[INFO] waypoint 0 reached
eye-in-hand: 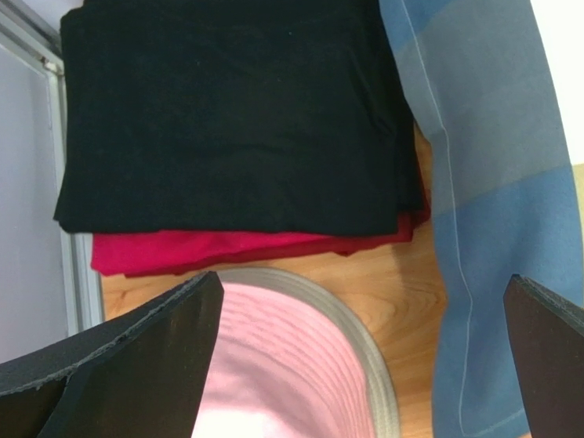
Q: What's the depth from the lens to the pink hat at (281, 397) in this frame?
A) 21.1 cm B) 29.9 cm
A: B)
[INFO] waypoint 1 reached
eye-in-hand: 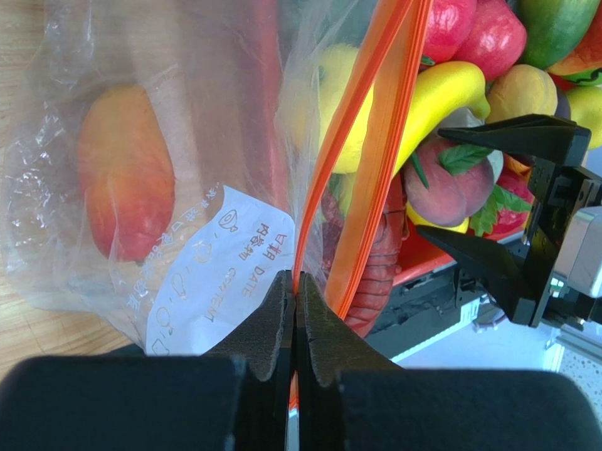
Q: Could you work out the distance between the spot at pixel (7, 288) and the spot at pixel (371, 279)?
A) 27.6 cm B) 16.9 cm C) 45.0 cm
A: A)
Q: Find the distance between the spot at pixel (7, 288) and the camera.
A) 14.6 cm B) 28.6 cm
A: B)
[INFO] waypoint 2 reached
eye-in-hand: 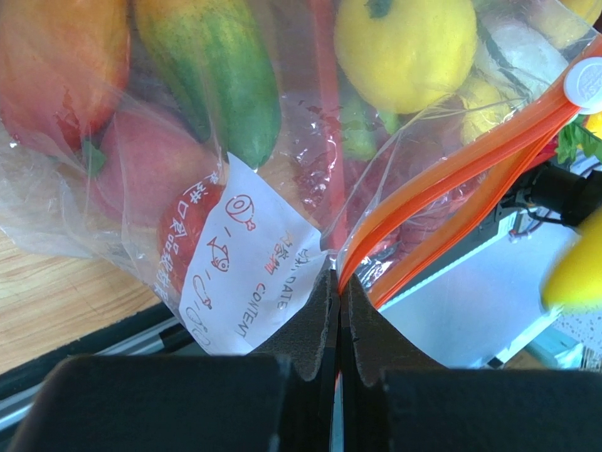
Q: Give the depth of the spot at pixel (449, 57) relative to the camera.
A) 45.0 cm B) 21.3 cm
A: B)
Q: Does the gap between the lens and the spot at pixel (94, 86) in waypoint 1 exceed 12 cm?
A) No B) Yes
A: B)
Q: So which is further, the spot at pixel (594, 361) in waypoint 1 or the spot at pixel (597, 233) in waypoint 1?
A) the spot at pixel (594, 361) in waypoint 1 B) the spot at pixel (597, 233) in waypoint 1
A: A)
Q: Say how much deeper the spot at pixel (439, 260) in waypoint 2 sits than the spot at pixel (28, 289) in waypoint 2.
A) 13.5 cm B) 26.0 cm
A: B)
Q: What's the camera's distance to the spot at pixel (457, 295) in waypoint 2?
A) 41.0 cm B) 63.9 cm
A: B)
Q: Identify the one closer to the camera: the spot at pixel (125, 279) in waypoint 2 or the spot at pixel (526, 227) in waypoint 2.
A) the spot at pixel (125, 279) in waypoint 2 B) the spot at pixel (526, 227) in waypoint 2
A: A)
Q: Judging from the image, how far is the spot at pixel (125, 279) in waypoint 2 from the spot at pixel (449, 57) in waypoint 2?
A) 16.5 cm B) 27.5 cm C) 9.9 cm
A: B)
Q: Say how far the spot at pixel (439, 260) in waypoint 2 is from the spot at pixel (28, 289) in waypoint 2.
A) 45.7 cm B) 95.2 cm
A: A)
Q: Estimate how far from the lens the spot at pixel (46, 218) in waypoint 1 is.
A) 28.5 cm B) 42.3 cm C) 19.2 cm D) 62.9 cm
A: A)
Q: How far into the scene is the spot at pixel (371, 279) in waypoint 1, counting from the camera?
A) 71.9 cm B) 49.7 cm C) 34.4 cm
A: C)
